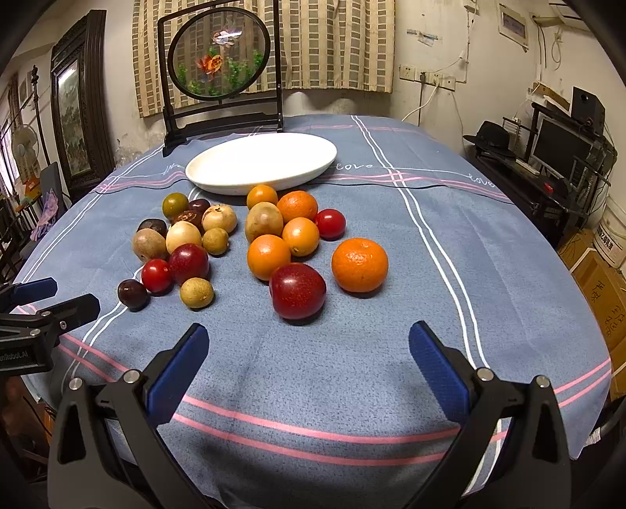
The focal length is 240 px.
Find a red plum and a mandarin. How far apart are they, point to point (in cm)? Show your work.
Red plum: pixel (297, 291), depth ≈ 15.7 cm
Mandarin: pixel (359, 264), depth ≈ 17.3 cm
Difference in the image plane ≈ 4.7 cm
Depth difference = 17.3 - 15.7 = 1.6 cm
Total distance = √(difference in the image plane² + depth difference²) = √(4.7² + 1.6²) = 5.0 cm
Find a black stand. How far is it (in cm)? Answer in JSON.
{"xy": [221, 59], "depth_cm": 46.0}
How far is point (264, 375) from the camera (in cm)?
13.6
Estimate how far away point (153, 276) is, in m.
0.183
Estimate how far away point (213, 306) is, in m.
0.185
